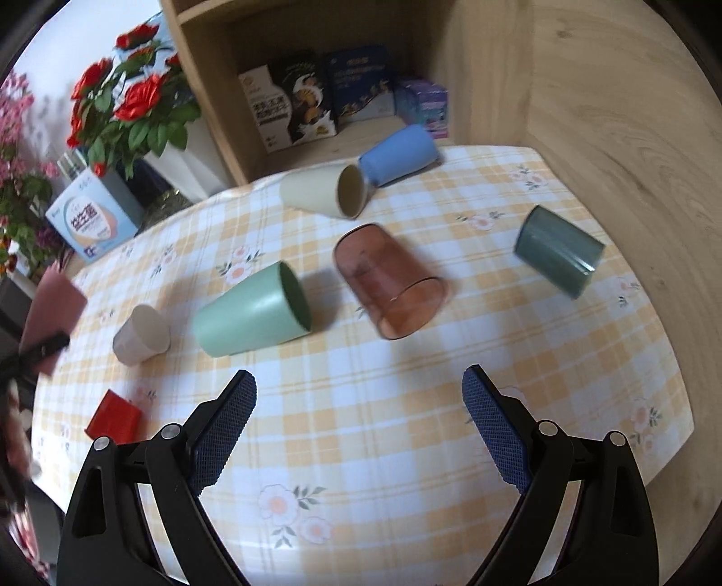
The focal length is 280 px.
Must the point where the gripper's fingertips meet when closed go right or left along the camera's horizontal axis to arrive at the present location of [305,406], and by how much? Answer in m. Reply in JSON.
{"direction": "left", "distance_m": 0.046}

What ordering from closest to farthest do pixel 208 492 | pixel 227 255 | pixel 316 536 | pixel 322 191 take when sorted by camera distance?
1. pixel 316 536
2. pixel 208 492
3. pixel 322 191
4. pixel 227 255

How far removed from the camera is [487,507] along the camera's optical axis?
15.5cm

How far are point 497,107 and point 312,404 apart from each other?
1.751 ft

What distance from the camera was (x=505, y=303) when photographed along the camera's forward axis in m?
0.253

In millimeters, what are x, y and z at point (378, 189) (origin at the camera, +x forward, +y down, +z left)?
(386, -161, -33)

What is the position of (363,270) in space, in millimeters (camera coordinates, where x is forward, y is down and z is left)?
(234, -24, -6)

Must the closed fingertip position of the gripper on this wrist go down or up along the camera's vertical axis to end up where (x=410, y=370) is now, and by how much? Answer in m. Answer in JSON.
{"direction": "down", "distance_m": 0.025}

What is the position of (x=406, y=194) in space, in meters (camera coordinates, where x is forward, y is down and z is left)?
(0.369, -0.147, -0.070)

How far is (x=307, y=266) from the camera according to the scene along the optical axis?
32.1 centimetres

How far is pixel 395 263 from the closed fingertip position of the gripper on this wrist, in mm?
115

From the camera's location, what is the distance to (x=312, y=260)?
325mm

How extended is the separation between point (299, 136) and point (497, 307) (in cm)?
57.0

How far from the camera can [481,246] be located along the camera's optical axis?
298mm

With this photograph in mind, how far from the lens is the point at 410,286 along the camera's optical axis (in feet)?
0.661

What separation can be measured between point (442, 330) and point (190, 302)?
1.016 ft

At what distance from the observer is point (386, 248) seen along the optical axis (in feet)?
0.762

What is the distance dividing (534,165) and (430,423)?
0.455 m

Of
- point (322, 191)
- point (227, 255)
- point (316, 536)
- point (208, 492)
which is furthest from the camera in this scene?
point (227, 255)

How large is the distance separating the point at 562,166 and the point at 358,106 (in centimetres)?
49.6

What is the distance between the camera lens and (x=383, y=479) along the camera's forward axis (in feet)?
0.610

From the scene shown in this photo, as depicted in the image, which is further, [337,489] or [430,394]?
[430,394]

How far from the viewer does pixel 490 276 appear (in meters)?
0.274

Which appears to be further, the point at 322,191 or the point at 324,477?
the point at 322,191

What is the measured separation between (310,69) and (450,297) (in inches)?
21.49

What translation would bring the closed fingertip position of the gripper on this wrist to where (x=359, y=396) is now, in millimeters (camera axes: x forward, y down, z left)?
(99, 46, -2)

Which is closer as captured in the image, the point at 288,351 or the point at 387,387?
the point at 387,387
